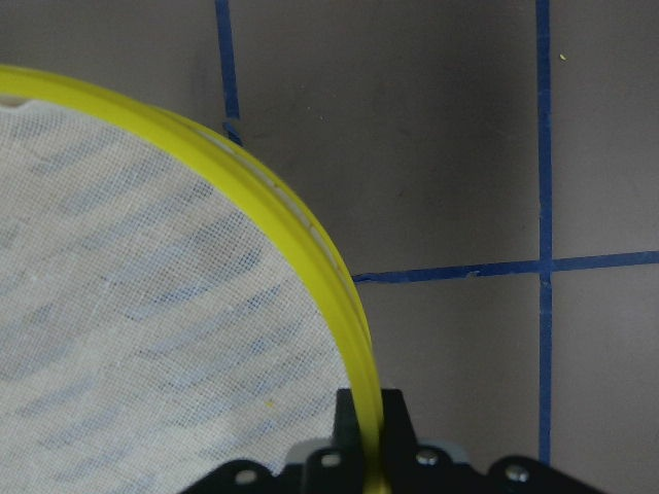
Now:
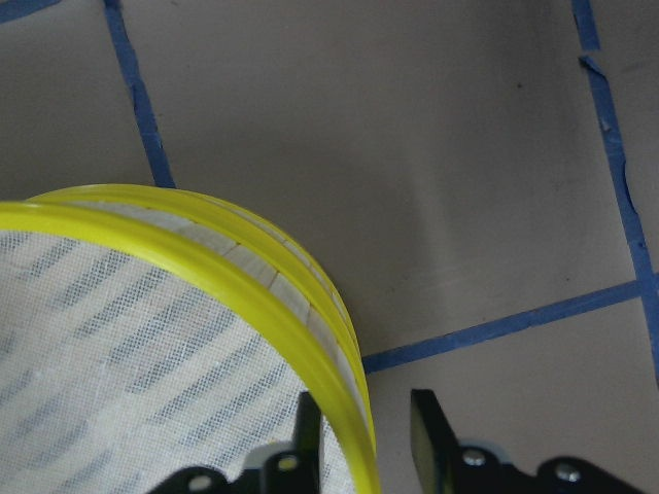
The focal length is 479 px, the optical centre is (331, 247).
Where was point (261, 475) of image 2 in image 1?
on the gripper
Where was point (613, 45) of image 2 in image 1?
[247, 117]
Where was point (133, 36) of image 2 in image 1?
out of view
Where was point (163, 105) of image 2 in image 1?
out of view
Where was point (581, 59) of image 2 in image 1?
[223, 122]
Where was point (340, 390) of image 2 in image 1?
moved
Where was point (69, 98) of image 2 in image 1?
out of view
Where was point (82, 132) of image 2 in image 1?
out of view
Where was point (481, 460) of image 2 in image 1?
on the gripper
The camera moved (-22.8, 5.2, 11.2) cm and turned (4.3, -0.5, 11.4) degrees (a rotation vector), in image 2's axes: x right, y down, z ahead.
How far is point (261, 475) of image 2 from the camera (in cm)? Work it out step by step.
In image 1: it moves with the camera, so can't triangulate
Depth ~ 11.1 cm
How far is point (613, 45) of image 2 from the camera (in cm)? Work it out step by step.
In image 1: (247, 117)
Lens distortion: small
Corrected for the turn = (247, 117) rotated by (-4.3, 0.5, -11.4) degrees = (232, 173)
Parallax in x = 232 - 613 = -381 px
Pixels from centre = 232 - 331 = -99 px
Depth = (focal length * move right - pixels from centre * move ahead) / parallax = (479 * (-22.8) - (-99) * 11.2) / (-381) = (-10921.2 - (-1108.8)) / (-381) = -9812.4 / (-381) = 25.8 cm
